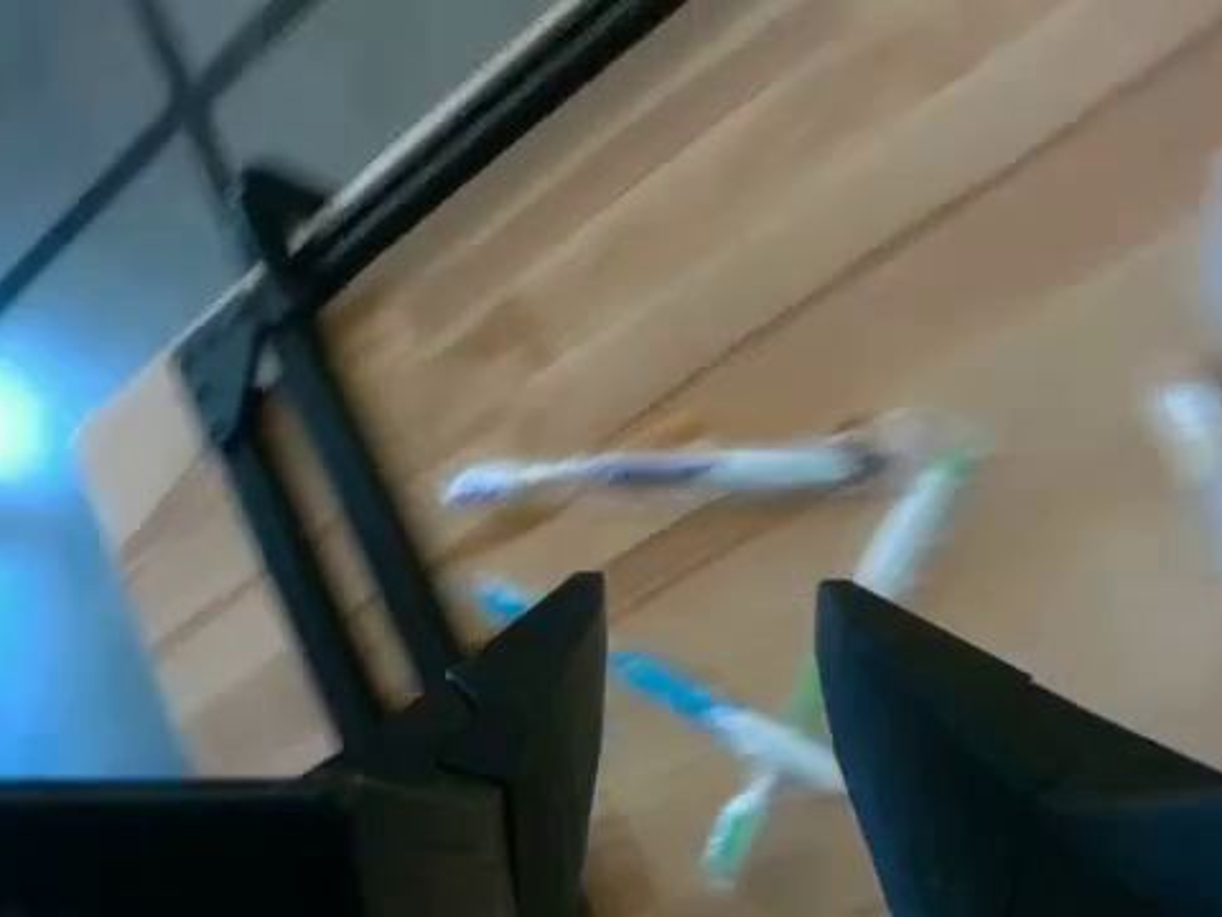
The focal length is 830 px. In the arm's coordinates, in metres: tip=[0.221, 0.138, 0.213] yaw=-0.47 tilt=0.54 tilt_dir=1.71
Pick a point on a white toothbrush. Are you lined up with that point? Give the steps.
White toothbrush: at (668, 472)
Going straight down, the gripper lands at: (850, 565)
Error right in the picture ≈ -0.071 m
Error up in the picture ≈ 0.037 m
Picture right, in the arm's axes = (cos(yaw), sin(yaw)) = (cos(-0.47), sin(-0.47)) = (0.892, -0.453)
Picture up, in the arm's axes = (-sin(yaw), cos(yaw)) = (0.453, 0.892)
Move = error right × picture right + error up × picture up = -0.071 × (0.892, -0.453) + 0.037 × (0.453, 0.892) = (-0.047, 0.065) m
Target = tip + move = (0.221, 0.138) + (-0.047, 0.065) = (0.174, 0.203) m
Length of the move = √((-0.047)² + 0.065²) = 0.080 m
Lined up (within 0.02 m)? 0.080 ≥ 0.02, so no
